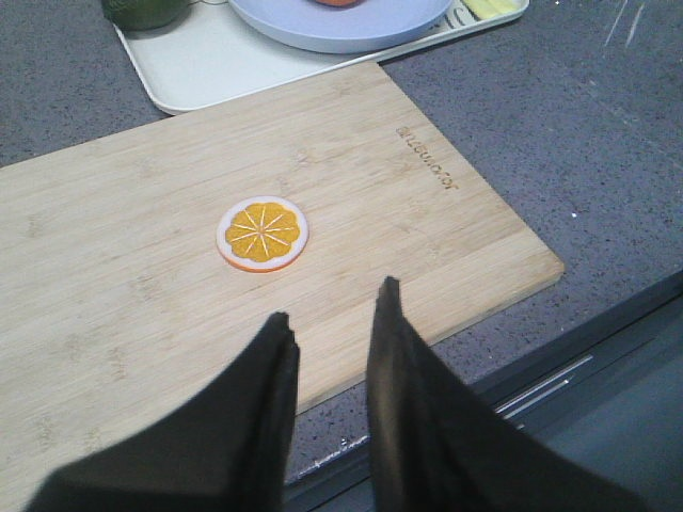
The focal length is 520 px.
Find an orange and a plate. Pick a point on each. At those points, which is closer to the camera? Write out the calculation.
Orange: pixel (261, 234), depth: about 32.9 cm
Plate: pixel (370, 26), depth: about 49.8 cm
Depths: 32.9 < 49.8
Answer: orange
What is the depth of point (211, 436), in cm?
7.0
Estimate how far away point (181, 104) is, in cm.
42.4
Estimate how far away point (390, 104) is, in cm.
41.2
